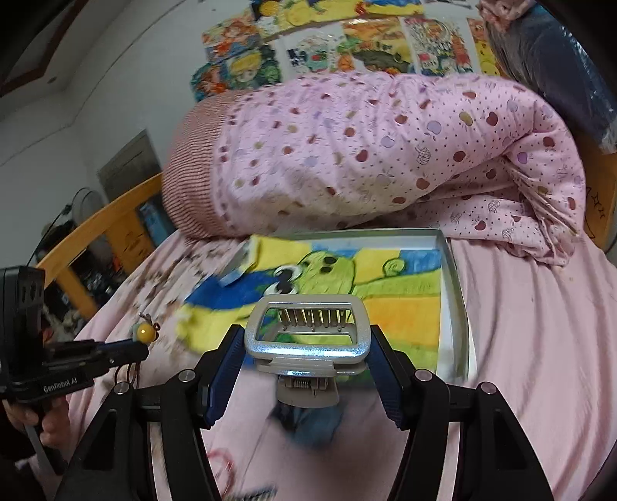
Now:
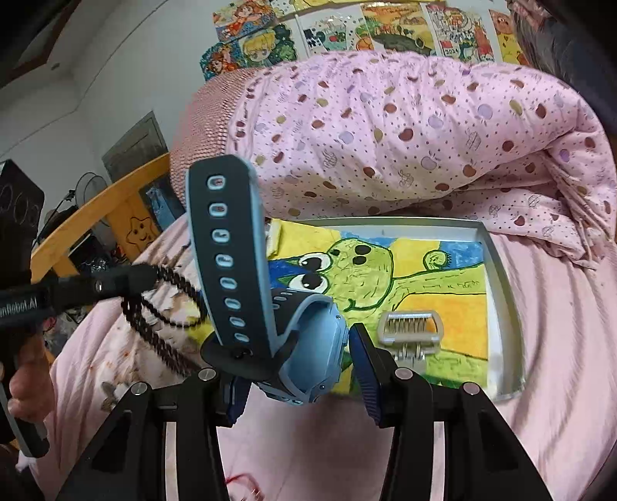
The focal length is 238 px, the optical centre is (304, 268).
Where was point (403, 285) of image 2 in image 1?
[362, 290]
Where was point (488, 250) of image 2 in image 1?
[444, 256]
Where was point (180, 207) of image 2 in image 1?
[172, 224]
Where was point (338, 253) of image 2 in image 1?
[307, 264]
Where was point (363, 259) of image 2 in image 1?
[329, 269]
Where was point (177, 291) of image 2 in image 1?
[171, 299]
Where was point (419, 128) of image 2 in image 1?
[373, 149]
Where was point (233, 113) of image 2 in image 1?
[217, 138]
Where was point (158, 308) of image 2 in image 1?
[153, 315]
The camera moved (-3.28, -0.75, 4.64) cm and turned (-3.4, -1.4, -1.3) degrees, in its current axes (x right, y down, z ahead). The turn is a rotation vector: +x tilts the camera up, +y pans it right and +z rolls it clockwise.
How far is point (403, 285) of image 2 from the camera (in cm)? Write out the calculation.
Match in image 1: (362, 290)
Lens distortion: too large to triangulate
Estimated depth ≈ 26.5 cm
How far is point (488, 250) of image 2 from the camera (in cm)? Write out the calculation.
Match in image 1: (444, 256)
Lens distortion: too large to triangulate
Estimated depth ≈ 23.8 cm
